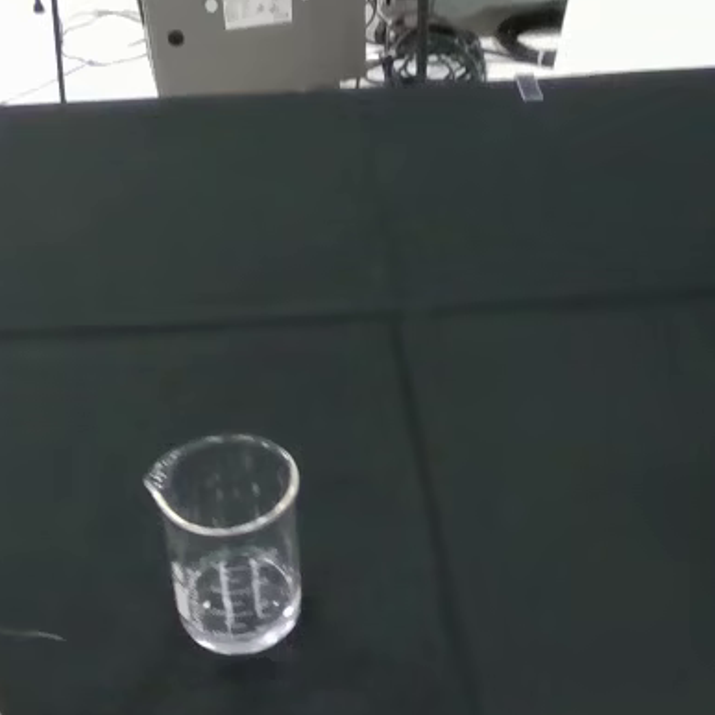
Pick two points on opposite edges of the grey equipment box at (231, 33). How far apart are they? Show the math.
Physical span: about 41.8 cm
Edges: (148, 33), (363, 33)
Span in pixels = 363 - 148 = 215 px
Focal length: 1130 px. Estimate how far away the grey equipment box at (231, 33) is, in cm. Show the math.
Depth = focal length * physical span / span in pixels = 1130 * 41.8 / 215 = 219.7 cm
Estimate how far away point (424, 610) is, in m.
0.596
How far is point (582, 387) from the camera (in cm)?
72.5
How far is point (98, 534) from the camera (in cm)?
63.8
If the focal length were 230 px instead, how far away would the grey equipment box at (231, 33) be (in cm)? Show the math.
Depth = focal length * physical span / span in pixels = 230 * 41.8 / 215 = 44.7 cm
